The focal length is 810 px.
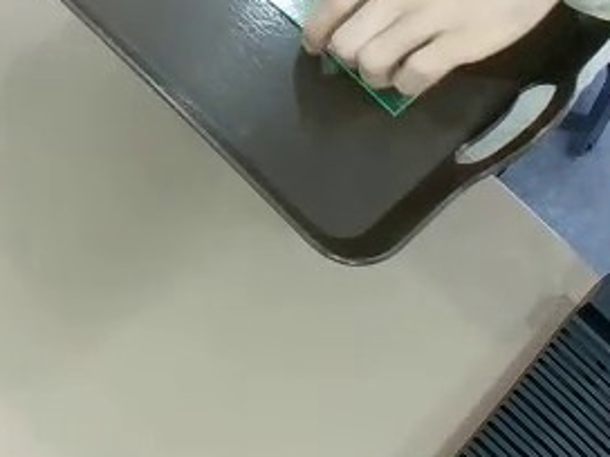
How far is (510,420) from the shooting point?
1.877ft

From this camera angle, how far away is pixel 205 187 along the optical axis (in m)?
0.636

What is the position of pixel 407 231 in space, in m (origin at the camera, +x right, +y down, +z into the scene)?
(0.054, 0.002, 0.423)

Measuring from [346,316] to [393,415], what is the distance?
8.3cm

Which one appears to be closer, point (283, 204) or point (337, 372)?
point (283, 204)

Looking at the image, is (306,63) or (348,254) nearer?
(348,254)

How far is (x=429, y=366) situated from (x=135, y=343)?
0.730 feet

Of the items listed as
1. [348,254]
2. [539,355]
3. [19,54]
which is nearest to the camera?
[348,254]

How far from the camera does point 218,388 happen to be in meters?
0.578

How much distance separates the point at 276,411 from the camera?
0.577 meters

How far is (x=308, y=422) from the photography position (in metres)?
0.577

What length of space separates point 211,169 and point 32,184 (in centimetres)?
14.7

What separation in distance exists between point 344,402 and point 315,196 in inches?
7.91

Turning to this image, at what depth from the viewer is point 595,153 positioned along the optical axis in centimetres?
171.1

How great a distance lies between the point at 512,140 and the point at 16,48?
44.4 centimetres

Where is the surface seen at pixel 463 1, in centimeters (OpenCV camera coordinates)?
(8.9, -12.4, 42.7)

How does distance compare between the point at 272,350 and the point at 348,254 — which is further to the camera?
the point at 272,350

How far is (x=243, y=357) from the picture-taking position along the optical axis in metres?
0.590

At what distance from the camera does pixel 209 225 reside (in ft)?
2.049

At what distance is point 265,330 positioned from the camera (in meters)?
0.599

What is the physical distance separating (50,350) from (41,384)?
0.088 ft

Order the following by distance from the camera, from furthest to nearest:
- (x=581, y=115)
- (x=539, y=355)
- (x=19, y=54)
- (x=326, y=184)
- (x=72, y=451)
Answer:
(x=581, y=115)
(x=19, y=54)
(x=539, y=355)
(x=72, y=451)
(x=326, y=184)

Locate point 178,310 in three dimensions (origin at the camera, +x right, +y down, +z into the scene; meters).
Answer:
(-0.095, 0.062, 0.597)
